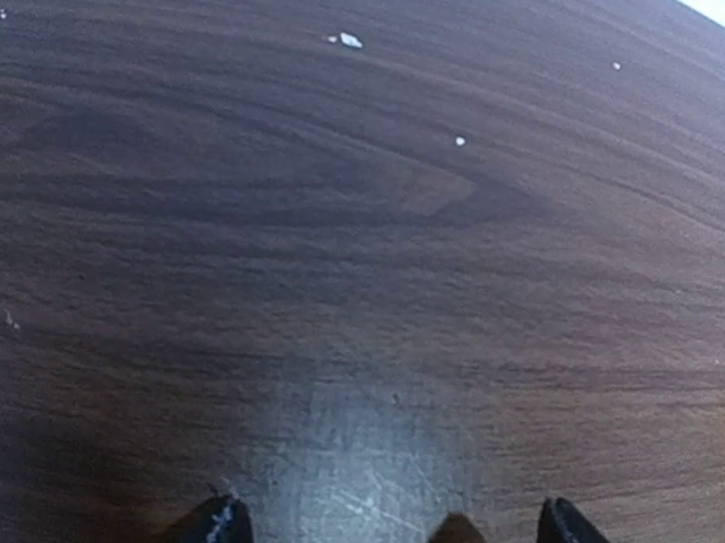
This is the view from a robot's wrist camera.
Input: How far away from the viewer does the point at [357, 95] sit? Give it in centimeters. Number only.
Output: 16.5
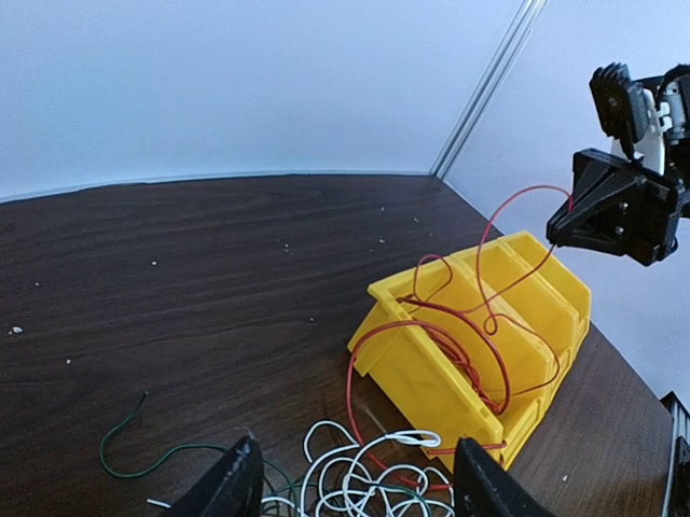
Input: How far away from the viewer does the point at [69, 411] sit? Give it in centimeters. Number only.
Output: 17.4
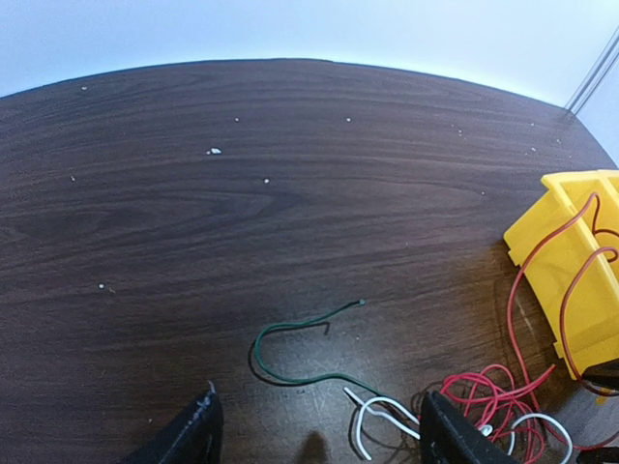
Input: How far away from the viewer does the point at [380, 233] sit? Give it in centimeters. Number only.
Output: 24.1
